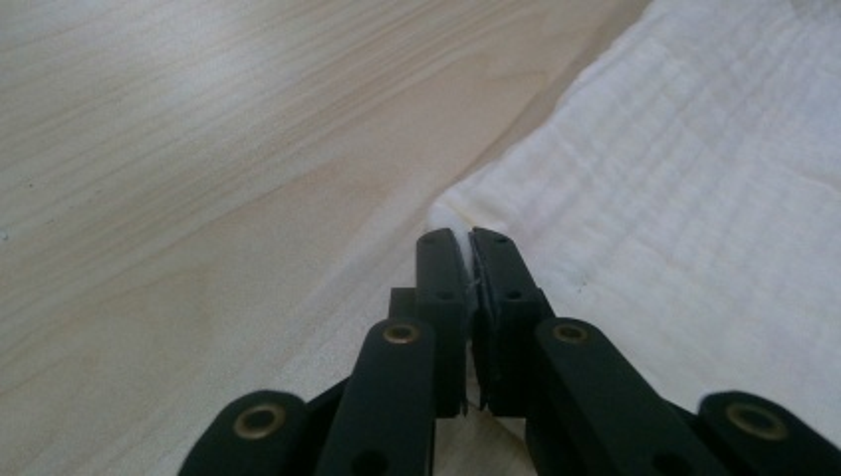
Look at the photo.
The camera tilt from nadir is 29 degrees.
